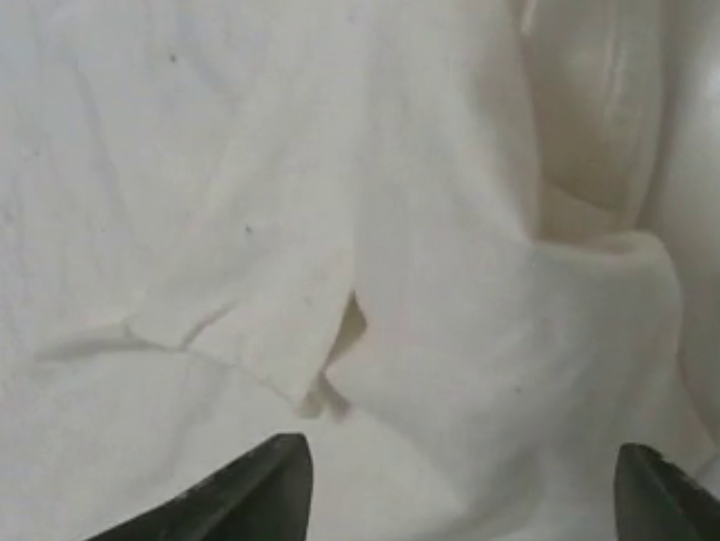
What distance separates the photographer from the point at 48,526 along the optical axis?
1.454 ft

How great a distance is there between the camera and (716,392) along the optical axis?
7.34 inches

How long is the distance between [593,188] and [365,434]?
0.386 ft

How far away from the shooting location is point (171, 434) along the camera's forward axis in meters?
0.355

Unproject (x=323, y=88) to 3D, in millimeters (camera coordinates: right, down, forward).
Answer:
(-10, -55, 278)

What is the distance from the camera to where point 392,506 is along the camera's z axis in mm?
264

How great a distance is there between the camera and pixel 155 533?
0.104 metres

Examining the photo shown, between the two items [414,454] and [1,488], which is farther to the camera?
[1,488]

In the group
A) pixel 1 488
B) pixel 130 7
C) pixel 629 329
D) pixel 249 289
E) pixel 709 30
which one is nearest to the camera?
pixel 629 329

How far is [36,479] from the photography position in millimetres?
450

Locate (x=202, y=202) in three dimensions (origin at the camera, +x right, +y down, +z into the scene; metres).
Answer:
(-0.055, -0.023, 0.329)

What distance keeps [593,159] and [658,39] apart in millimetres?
29

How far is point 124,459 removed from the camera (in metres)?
0.383

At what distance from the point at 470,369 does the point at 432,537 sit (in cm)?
9.3

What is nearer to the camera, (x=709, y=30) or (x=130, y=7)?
(x=709, y=30)

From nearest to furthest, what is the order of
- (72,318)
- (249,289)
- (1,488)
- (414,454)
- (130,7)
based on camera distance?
(414,454) < (249,289) < (130,7) < (72,318) < (1,488)

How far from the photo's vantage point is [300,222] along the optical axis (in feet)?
0.933

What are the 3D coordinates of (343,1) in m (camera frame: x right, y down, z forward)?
(-0.004, -0.079, 0.273)

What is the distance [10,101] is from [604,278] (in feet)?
1.187

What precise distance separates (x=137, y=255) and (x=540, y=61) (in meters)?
0.229

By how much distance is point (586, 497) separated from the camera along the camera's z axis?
0.618ft

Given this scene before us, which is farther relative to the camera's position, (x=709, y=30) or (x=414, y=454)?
(x=414, y=454)
